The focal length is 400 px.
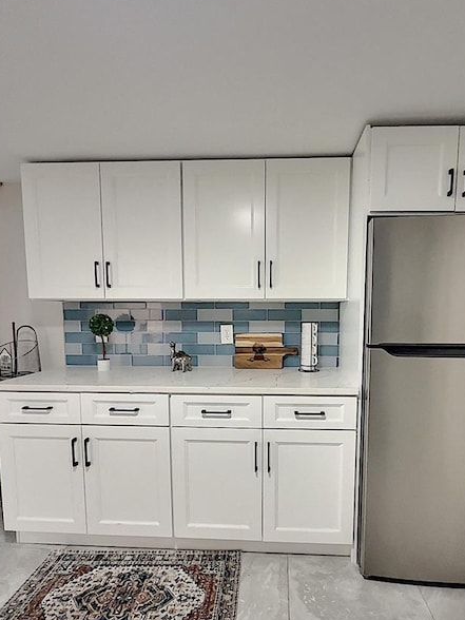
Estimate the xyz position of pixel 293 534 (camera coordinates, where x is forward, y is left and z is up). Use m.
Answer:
(2.04, -0.33, -1.22)

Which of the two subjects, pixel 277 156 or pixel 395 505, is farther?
pixel 277 156

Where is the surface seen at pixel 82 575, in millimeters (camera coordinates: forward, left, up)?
(1970, 758, -1356)

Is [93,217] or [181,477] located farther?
[93,217]

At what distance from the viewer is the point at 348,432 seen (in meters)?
2.00

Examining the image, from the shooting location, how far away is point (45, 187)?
2.55 meters

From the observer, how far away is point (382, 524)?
5.92 ft

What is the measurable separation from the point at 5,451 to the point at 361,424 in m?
1.98

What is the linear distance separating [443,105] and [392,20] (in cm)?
65

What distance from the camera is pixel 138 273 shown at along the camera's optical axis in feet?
8.19

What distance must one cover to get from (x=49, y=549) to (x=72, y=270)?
5.33 feet

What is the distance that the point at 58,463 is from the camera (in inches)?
88.3

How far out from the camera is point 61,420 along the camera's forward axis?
88.2 inches

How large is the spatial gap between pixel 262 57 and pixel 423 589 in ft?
7.83

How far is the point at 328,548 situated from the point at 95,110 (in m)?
2.46

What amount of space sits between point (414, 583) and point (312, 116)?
90.0 inches

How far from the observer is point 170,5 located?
50.0 inches

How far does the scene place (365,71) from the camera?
1.55m

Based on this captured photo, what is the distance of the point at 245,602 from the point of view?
5.65 ft

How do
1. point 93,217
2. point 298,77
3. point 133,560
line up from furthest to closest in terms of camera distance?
point 93,217
point 133,560
point 298,77

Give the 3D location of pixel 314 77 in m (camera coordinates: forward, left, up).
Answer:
(1.60, -0.32, 0.87)

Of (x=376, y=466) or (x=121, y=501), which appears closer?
(x=376, y=466)

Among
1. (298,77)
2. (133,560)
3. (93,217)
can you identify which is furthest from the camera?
(93,217)
